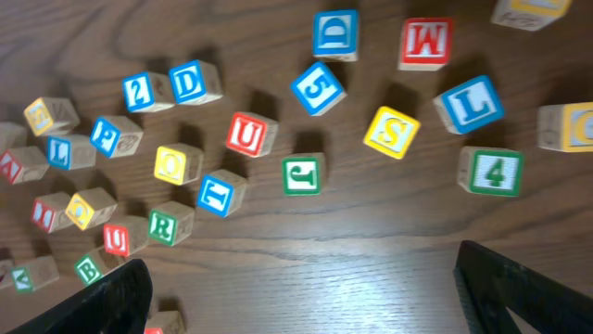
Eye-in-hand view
Give the vertical distance between the gripper's pointing direction and the yellow-faced cube at pixel (394, 128) in the hand-mounted camera view. Answer in cm.
0.6 centimeters up

how much further does the gripper need to advance to be level with the yellow-faced cube at pixel (394, 128)
Answer in cm.
Roughly 13.4 centimeters

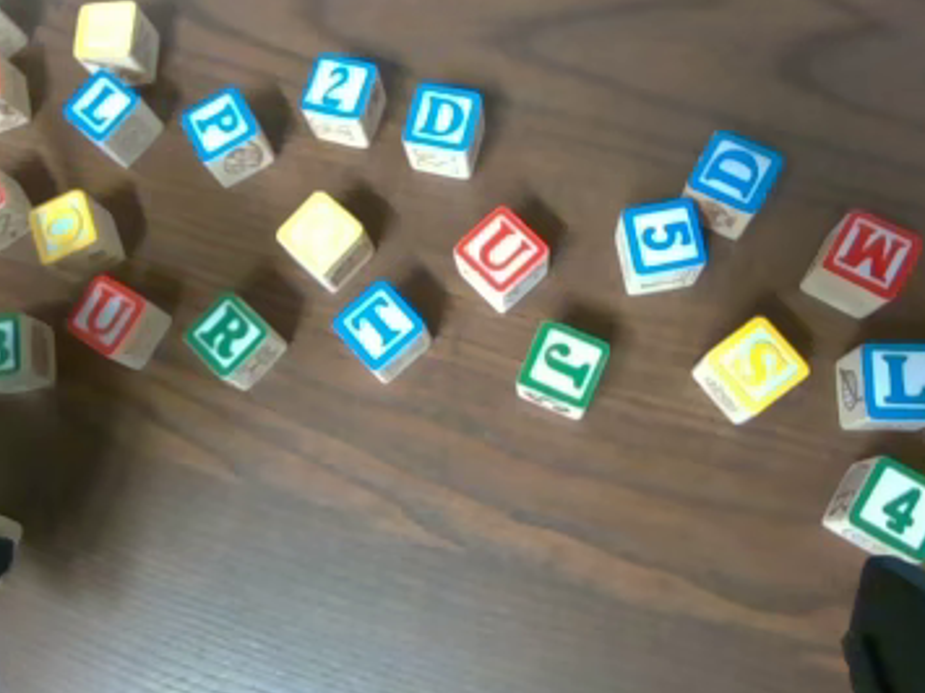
how much further does the gripper need to advance to be level with the yellow-faced cube at pixel (751, 366)
Answer in cm.
Roughly 22.9 centimeters

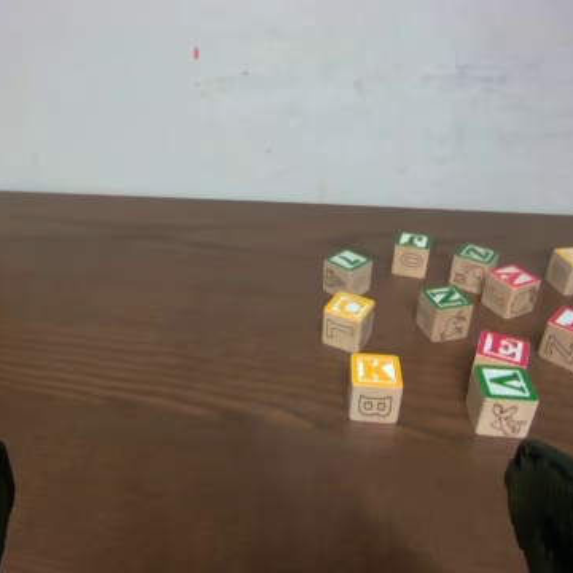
how much further does the gripper need to advance to be level with the yellow-faced cube at pixel (376, 374)
Answer in cm.
Roughly 18.7 centimeters

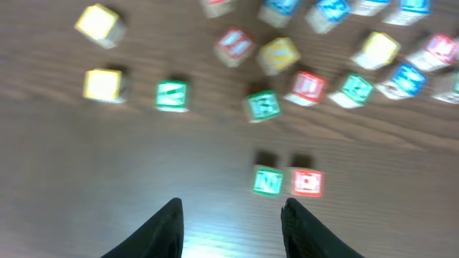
how much further does the gripper need to advance to be level with the yellow-faced cube at pixel (104, 82)
Answer in cm.
Roughly 17.9 centimeters

